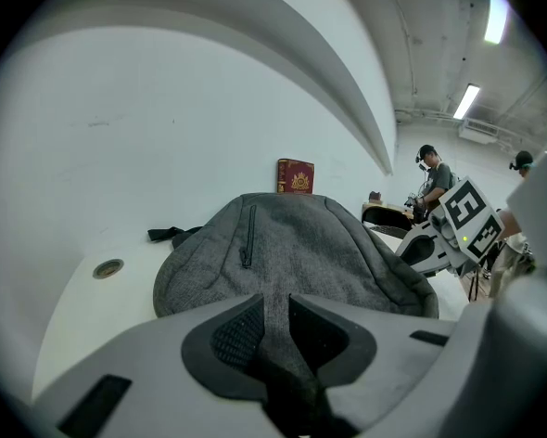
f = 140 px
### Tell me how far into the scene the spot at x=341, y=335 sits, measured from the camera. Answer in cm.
Estimated at 5.1 centimetres.

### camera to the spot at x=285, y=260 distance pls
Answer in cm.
Roughly 19.0 centimetres from the viewpoint.

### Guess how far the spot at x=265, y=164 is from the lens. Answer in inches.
That's 18.7 inches.

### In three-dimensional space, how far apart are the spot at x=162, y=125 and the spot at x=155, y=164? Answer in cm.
Approximately 9.2 centimetres.

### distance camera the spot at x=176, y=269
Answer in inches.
The depth is 5.3 inches.

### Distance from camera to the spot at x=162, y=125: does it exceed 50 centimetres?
no

